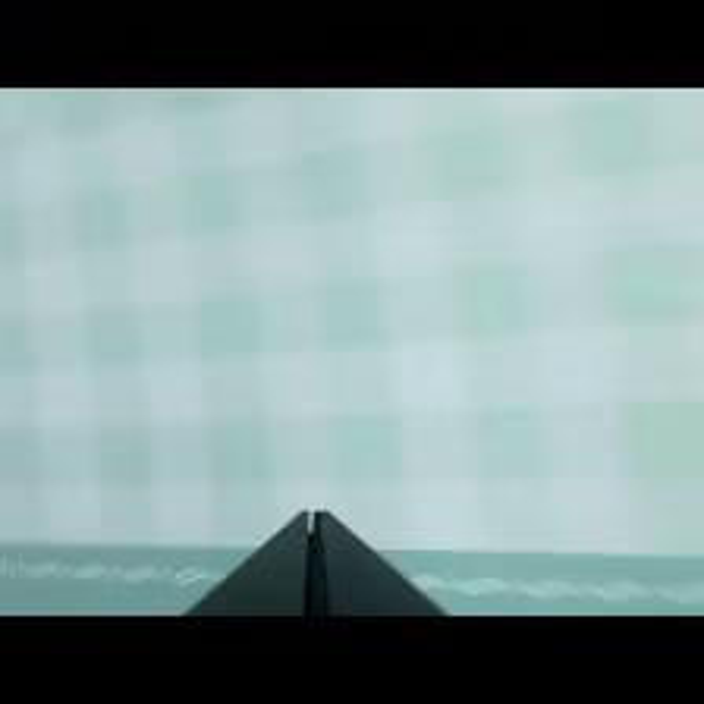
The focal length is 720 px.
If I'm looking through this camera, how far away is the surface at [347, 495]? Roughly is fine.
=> 18 in
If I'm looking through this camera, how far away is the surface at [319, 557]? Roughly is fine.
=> 7 in
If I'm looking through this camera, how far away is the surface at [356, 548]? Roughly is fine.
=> 7 in
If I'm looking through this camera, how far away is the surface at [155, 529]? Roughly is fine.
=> 19 in
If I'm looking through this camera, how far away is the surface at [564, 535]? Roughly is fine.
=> 16 in
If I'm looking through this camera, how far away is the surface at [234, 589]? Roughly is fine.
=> 6 in
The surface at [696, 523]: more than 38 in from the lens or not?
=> no
